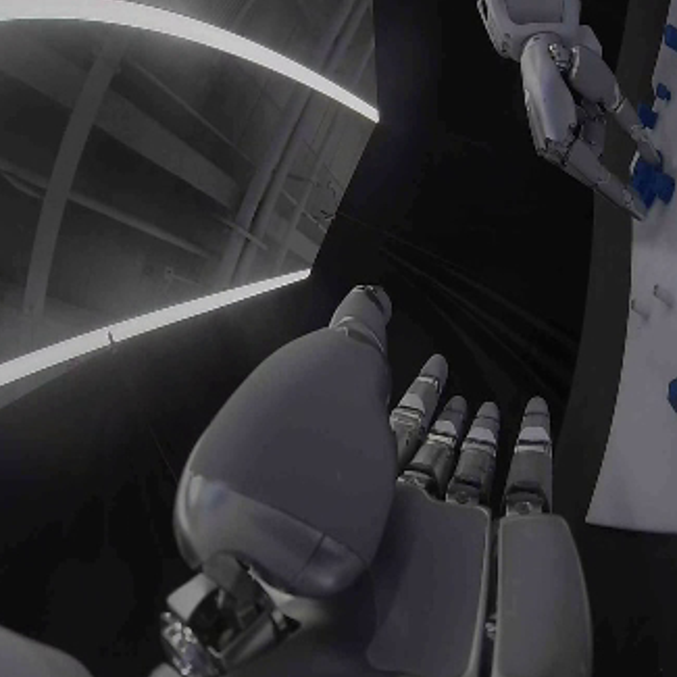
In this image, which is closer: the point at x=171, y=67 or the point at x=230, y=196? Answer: the point at x=171, y=67
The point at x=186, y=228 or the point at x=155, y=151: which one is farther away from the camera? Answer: the point at x=186, y=228
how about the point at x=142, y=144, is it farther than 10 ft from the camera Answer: no
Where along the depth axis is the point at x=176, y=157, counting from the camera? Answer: 5.4 ft
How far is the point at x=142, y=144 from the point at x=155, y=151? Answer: 0.3 ft
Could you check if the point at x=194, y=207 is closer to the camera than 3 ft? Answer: no
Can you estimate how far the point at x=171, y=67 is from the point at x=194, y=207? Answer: 2.9 ft
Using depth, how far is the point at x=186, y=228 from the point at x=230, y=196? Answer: 1.3 ft
